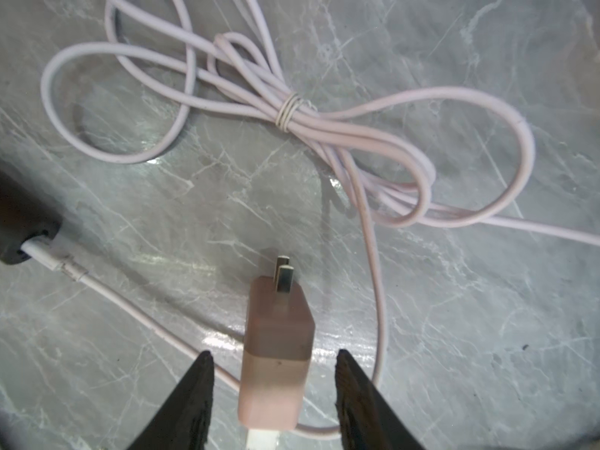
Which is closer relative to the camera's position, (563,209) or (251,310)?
(251,310)

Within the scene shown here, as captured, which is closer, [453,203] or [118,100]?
[118,100]

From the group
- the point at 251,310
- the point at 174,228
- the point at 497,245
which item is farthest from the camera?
the point at 497,245

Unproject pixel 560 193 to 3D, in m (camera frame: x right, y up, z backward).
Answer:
(0.138, 0.016, -0.149)

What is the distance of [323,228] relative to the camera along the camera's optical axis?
13.4 cm

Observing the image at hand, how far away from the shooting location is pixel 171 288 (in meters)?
0.127

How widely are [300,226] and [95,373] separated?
0.134m

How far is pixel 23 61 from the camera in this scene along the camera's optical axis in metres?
0.103

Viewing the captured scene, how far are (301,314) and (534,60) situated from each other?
163 millimetres

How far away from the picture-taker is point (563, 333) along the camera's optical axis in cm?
16.3

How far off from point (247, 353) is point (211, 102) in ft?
0.326

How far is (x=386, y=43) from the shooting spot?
12.4 centimetres

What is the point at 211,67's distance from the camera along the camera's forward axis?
0.109 metres

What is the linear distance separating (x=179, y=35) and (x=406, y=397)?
0.680 ft

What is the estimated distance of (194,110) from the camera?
11.6 centimetres

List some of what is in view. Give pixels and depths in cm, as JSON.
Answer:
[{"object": "pink plug adapter", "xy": [278, 331], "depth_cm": 9.8}]

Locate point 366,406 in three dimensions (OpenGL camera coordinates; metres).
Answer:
(0.017, -0.045, -0.070)

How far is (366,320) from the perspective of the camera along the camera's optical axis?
14.5cm
